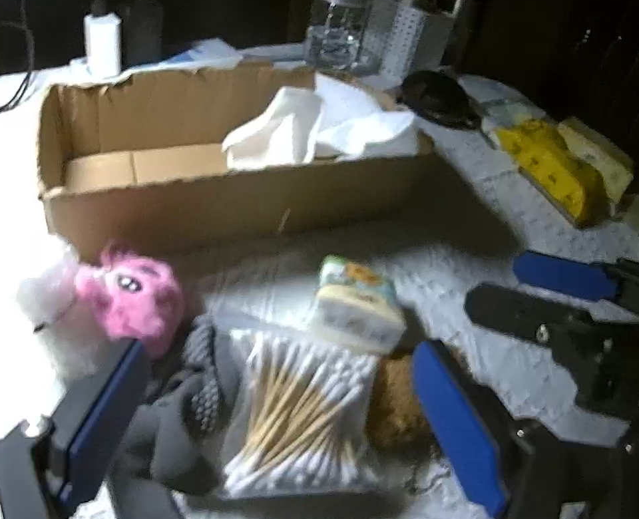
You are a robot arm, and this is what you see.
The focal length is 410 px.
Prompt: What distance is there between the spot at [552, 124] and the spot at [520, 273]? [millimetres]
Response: 391

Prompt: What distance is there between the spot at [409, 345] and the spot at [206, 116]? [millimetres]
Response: 231

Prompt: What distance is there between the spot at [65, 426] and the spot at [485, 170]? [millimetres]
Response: 451

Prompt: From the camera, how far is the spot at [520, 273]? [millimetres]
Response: 207

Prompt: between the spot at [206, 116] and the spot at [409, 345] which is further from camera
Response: spot at [206, 116]

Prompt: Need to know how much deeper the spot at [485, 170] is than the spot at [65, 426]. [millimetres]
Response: 357

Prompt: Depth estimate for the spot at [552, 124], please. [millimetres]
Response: 475

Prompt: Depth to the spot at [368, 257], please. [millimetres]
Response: 289

